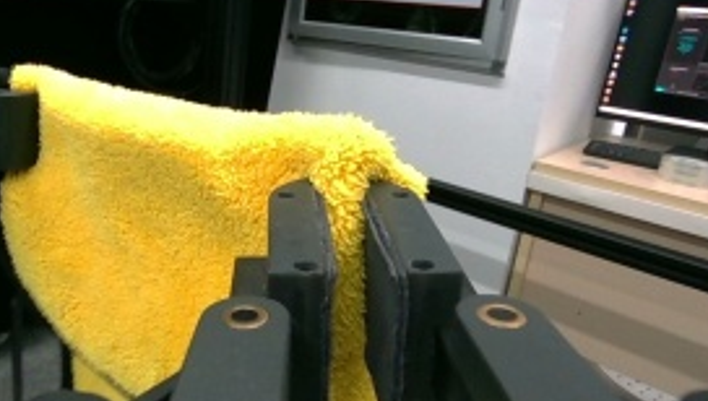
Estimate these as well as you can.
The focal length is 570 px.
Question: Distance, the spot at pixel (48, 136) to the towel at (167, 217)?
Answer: about 0.06 meters

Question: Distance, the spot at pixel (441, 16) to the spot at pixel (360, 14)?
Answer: about 0.23 meters

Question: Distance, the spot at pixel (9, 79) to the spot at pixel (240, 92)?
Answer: about 1.33 meters

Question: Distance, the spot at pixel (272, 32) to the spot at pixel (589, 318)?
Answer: about 1.03 meters

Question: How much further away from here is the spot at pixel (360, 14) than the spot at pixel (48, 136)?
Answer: about 1.29 meters

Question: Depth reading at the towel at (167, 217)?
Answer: about 0.14 meters

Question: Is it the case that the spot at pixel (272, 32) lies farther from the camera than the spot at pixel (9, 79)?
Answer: yes

